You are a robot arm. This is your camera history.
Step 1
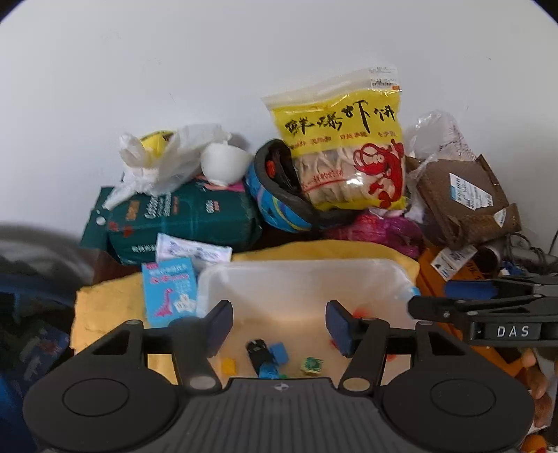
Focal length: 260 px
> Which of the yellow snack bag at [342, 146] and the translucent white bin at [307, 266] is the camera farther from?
the yellow snack bag
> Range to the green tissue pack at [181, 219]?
about 40.6 cm
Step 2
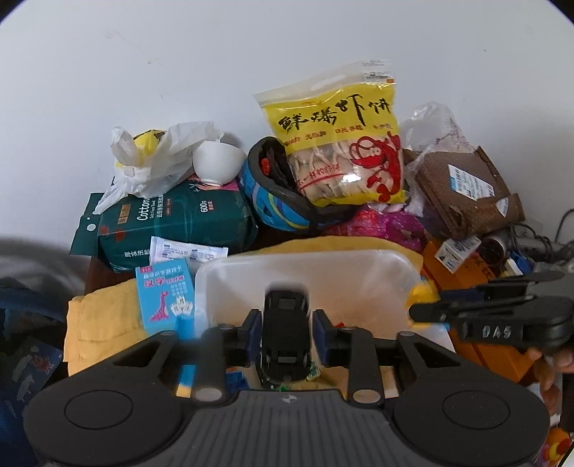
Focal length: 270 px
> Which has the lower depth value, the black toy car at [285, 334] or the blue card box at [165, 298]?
the black toy car
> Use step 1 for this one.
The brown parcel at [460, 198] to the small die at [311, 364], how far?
about 41.3 cm
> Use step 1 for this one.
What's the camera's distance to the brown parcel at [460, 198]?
about 41.6 cm
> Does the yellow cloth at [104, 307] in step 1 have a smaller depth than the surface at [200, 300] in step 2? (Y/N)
N
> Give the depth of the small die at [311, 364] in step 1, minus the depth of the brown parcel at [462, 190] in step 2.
-7.6 cm
